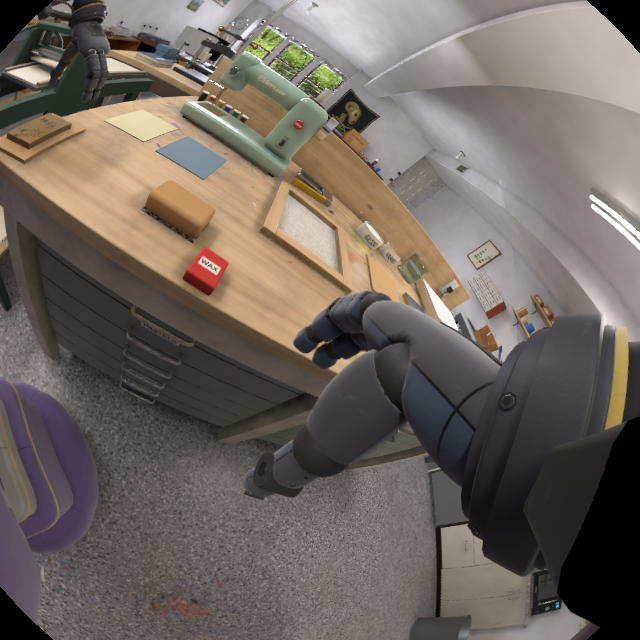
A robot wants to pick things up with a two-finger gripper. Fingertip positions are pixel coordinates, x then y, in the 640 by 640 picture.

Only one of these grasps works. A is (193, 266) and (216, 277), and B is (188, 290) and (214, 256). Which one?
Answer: B

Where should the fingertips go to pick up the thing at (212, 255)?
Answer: [[185, 260], [224, 286]]

